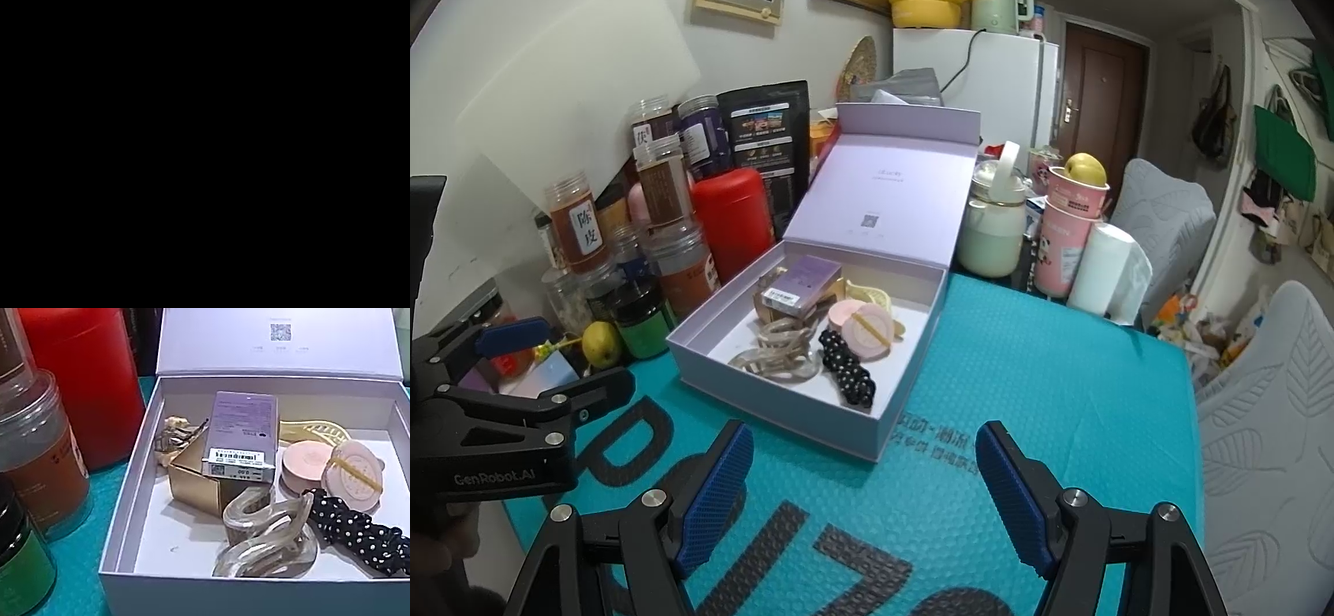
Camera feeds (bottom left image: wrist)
Does the purple carton located at <240, 434> surpass 0.03 m in width? Yes or no?
yes

Please identify which of the red canister located at <77, 369> and the open lilac gift box located at <126, 591> is nearest the camera.
the open lilac gift box

Could you tell me how far apart the gold box located at <199, 484> and the open lilac gift box located at <126, 591> really are?
roughly 0.109 m

What's the z-distance of the black dotted scrunchie located at <366, 533> from the camera?
roughly 0.307 m

